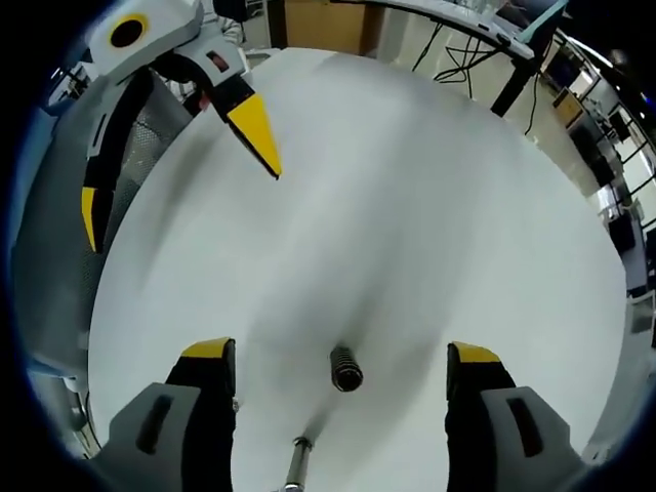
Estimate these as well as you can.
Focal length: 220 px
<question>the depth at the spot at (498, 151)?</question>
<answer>21.4cm.</answer>
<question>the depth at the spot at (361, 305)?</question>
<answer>15.5cm.</answer>
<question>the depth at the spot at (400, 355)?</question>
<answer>14.6cm.</answer>
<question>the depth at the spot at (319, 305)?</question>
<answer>15.4cm.</answer>
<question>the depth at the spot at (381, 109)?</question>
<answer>21.5cm.</answer>
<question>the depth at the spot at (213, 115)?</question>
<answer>20.9cm.</answer>
